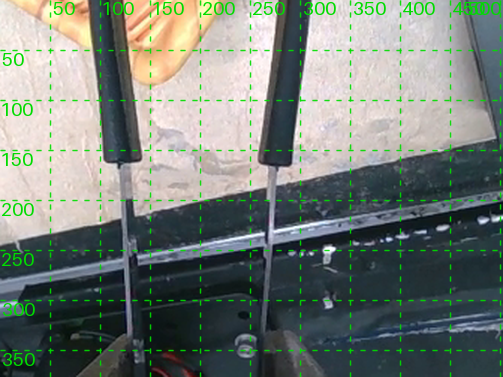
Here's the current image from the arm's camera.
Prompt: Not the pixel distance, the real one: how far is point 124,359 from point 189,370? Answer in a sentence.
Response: That's roughly 0.242m.

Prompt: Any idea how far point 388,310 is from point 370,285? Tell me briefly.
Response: Around 0.019m, point to point.

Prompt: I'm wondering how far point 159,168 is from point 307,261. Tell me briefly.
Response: Somewhere around 0.083m.

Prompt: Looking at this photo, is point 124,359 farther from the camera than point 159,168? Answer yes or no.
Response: no

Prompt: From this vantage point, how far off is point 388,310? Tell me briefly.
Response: Around 0.318m.

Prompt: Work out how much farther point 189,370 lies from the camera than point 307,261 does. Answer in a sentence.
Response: Point 189,370 is farther by 0.048m.

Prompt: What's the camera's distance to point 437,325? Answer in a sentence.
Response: It's roughly 0.318m from the lens.

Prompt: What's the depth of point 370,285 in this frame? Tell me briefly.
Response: 0.310m, roughly.

